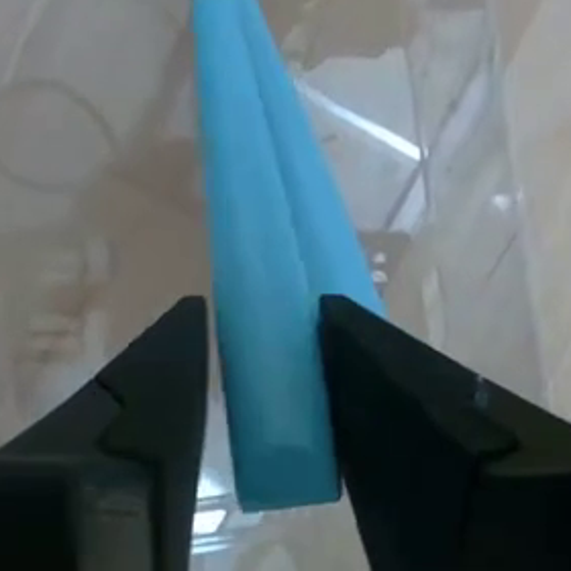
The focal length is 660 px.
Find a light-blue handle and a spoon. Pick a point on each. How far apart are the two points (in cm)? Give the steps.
Light-blue handle: pixel (272, 378), depth: about 9.0 cm
Spoon: pixel (286, 247), depth: about 10.2 cm
Difference in the image plane: about 1.8 cm
Depth difference = 10.2 - 9.0 = 1.2 cm
Straight-line distance = sqrt(difference in the image plane^2 + depth difference^2) = sqrt(1.8^2 + 1.2^2) = 2.2 cm
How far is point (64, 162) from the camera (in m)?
0.159
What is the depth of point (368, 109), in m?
0.159
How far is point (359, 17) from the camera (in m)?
0.159
